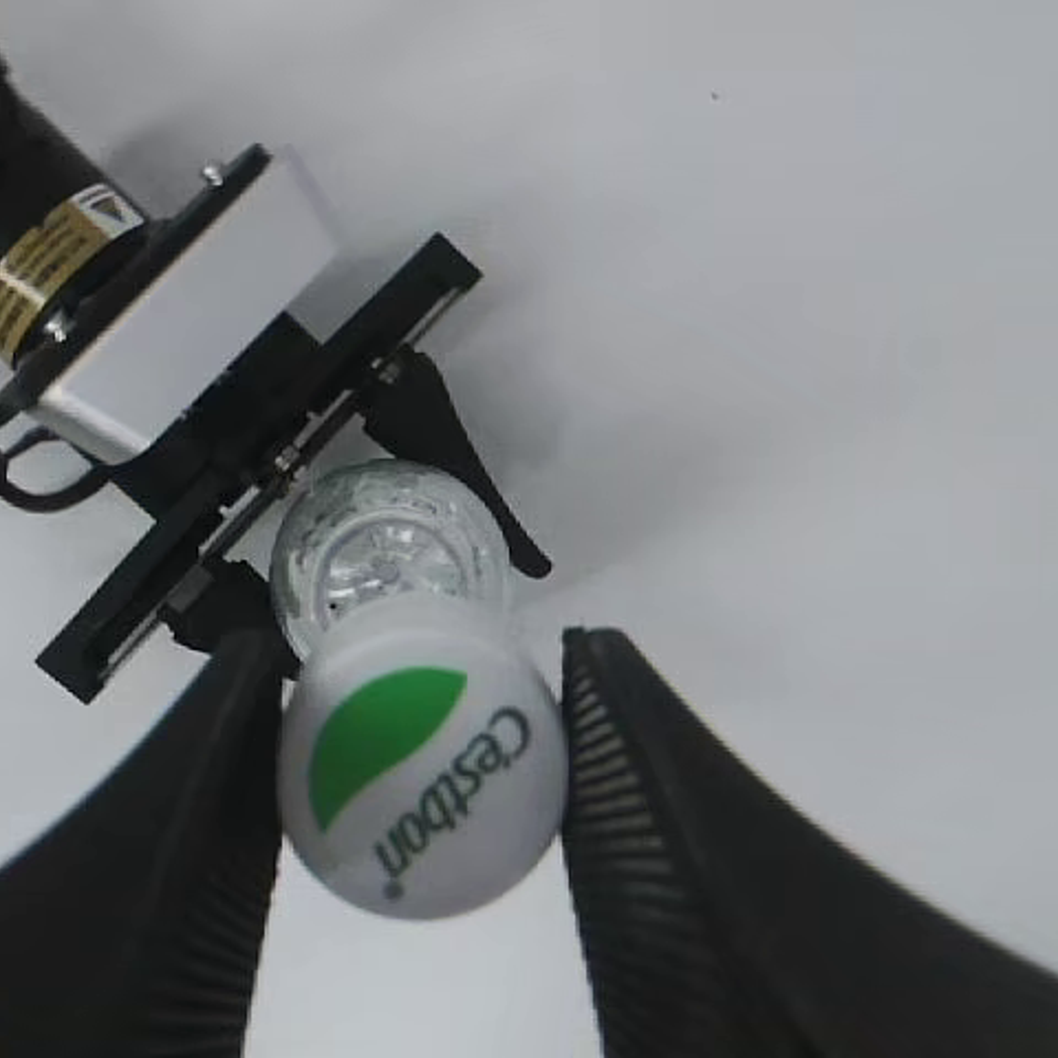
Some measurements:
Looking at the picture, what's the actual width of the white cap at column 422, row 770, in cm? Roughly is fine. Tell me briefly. The estimated width of the white cap at column 422, row 770 is 3 centimetres.
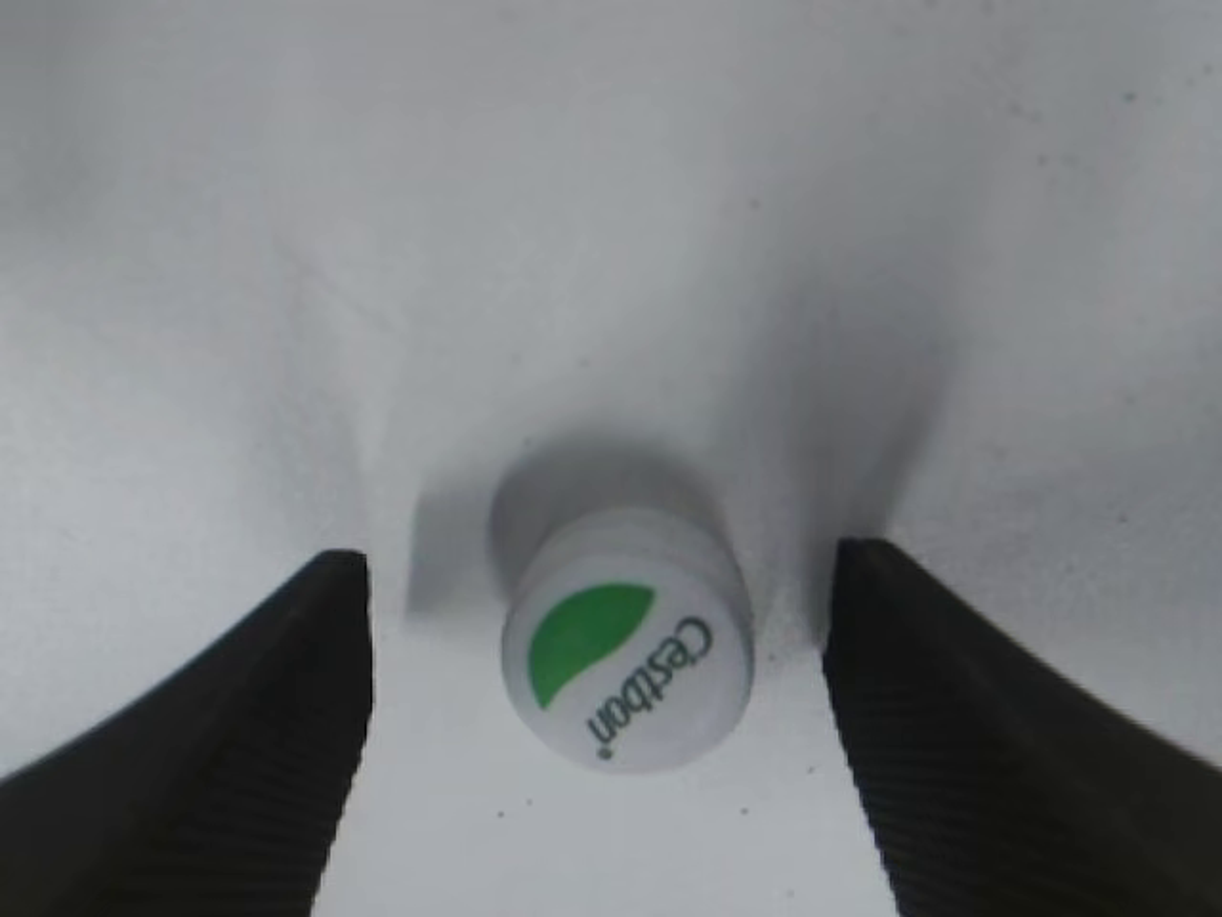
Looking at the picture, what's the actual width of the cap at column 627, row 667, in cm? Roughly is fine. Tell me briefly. The estimated width of the cap at column 627, row 667 is 3 centimetres.
